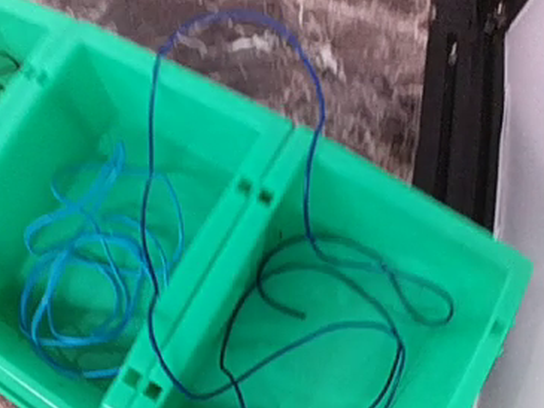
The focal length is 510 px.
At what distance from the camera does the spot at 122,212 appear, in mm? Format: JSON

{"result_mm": 281}

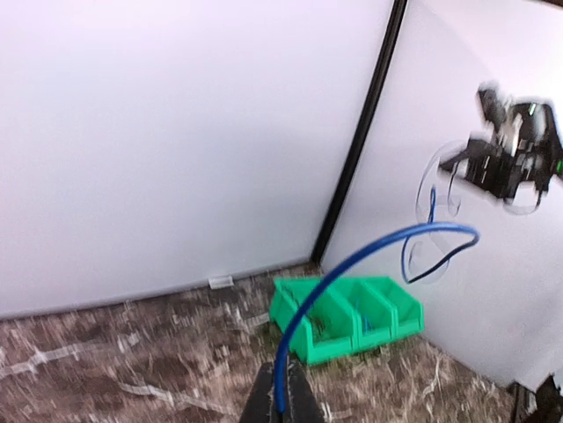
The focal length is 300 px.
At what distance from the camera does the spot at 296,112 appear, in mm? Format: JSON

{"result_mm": 657}

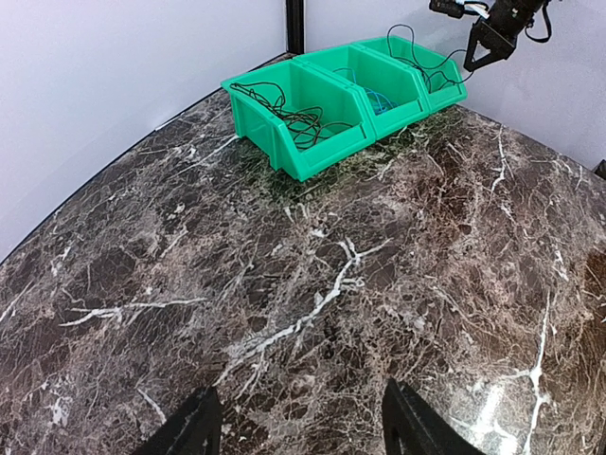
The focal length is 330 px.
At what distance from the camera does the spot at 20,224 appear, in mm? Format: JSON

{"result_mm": 355}

